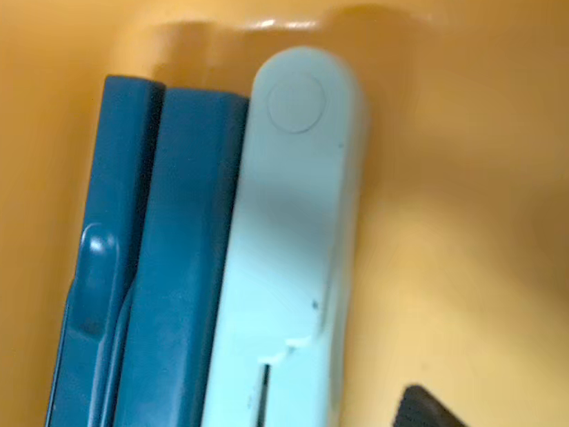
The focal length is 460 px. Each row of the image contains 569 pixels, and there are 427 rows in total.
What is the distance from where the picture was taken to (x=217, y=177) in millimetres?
138

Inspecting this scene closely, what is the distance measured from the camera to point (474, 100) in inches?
5.61

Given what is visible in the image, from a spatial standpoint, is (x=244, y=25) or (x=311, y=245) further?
(x=244, y=25)

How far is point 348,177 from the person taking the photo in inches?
5.14

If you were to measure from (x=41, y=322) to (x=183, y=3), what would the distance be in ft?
0.403

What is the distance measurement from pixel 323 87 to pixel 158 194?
2.30 inches

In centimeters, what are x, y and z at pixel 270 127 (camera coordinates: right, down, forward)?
(-0.5, -2.4, 13.6)

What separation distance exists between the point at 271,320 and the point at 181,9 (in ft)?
0.344

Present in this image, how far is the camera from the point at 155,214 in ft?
0.472

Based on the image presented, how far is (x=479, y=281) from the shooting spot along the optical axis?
14.6 centimetres

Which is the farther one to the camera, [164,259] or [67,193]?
[67,193]

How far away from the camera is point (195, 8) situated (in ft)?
0.524

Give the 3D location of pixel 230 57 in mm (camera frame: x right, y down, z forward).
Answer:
(-20, -53, 163)

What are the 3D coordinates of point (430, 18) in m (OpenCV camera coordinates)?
(0.039, -0.052, 0.138)

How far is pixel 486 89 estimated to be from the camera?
0.141 m

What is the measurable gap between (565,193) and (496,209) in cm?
1.5

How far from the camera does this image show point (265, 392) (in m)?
0.142

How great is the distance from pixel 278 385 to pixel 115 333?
55 mm

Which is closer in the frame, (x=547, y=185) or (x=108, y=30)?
(x=547, y=185)

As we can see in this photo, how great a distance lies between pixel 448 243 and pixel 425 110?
3.6cm

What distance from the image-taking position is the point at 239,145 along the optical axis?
5.53 inches
